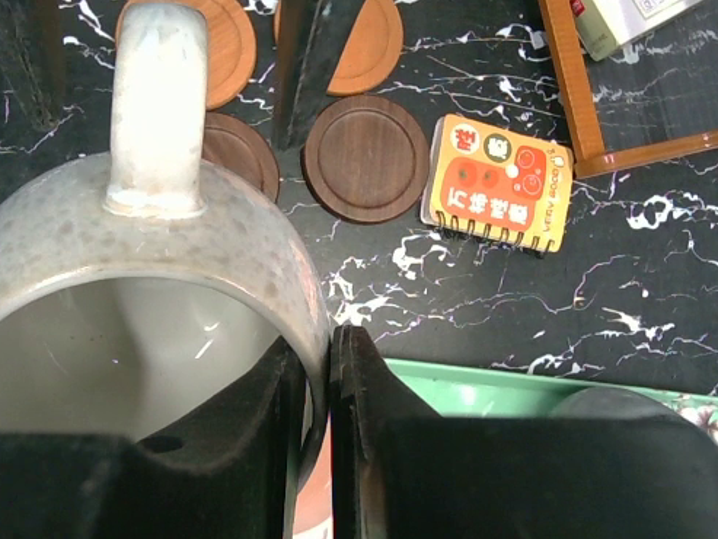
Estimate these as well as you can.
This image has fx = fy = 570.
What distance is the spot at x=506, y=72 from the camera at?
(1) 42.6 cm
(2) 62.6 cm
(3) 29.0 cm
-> (1) 42.6 cm
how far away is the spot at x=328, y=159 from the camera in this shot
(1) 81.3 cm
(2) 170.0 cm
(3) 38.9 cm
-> (3) 38.9 cm
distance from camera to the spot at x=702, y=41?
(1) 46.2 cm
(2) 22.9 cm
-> (1) 46.2 cm
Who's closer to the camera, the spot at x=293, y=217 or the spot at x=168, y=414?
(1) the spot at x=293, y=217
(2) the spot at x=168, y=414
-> (2) the spot at x=168, y=414
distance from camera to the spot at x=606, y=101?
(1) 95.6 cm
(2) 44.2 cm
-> (2) 44.2 cm
